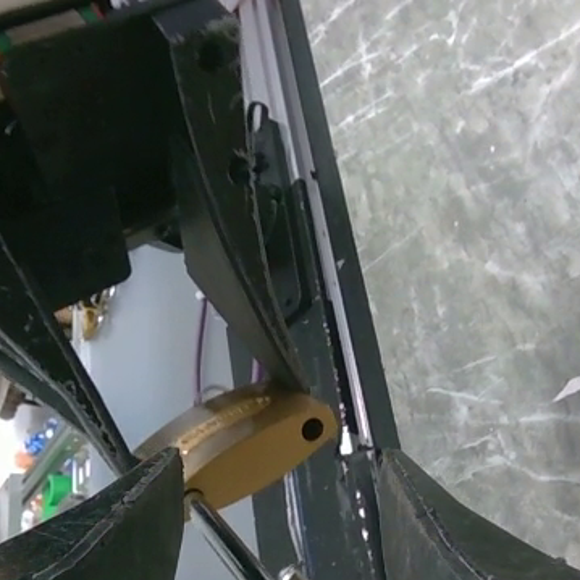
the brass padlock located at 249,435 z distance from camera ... 19.1 centimeters
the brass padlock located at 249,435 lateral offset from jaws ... left by 1.1 centimeters
